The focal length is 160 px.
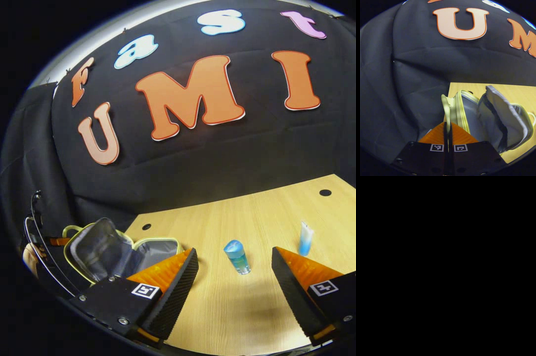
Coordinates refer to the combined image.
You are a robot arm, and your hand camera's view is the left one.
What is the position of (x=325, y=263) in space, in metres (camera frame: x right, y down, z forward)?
(0.338, 0.251, 0.209)

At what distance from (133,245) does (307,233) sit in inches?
22.10

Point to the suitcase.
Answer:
(111, 249)

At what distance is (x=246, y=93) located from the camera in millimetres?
462

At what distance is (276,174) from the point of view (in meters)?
0.59

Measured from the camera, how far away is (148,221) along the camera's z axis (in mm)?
816

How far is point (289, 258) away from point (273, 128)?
0.57 m

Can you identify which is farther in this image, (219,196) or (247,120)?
(219,196)

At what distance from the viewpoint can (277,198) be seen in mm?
567

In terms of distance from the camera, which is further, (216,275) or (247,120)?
(247,120)

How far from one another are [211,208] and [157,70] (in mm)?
718

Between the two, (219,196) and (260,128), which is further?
(219,196)

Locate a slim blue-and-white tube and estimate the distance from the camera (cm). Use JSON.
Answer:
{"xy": [306, 238], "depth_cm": 25.6}

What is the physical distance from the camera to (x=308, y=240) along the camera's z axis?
0.25m

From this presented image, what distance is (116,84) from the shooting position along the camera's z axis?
0.55 metres

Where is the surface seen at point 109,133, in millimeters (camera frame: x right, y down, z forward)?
(-325, -219, 656)

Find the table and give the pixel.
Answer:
[259, 306]

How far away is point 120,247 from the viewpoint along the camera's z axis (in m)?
0.53

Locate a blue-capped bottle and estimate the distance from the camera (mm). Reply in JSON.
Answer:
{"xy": [237, 256], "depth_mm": 288}

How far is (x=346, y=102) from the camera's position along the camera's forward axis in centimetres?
30.5
